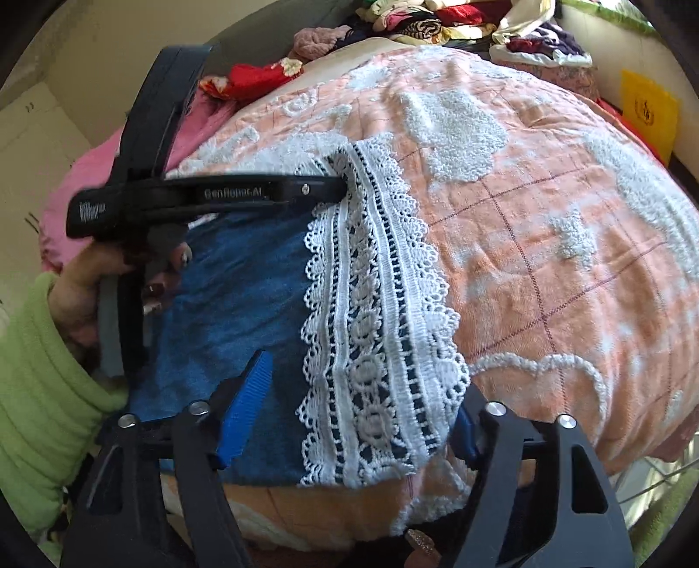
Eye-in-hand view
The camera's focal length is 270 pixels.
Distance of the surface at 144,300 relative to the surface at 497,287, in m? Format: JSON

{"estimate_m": 0.200}

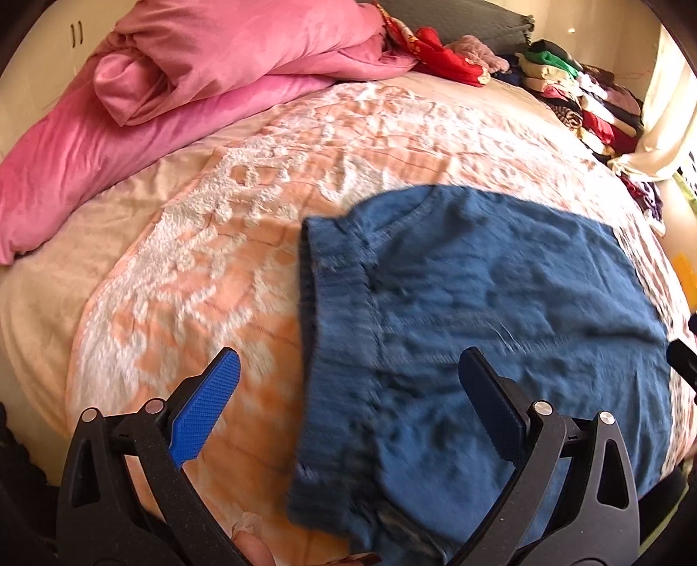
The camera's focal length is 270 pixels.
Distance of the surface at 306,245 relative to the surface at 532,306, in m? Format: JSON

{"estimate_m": 0.180}

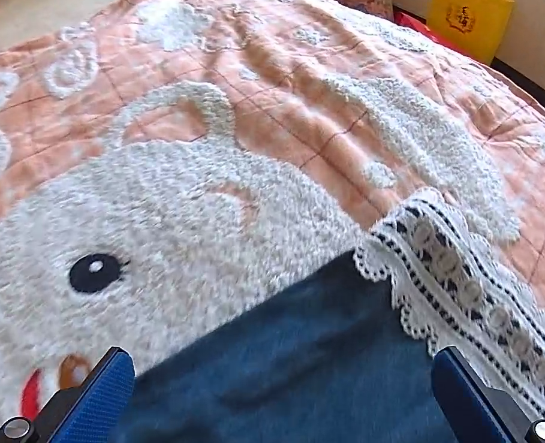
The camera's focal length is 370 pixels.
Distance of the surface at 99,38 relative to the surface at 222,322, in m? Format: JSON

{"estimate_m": 0.368}

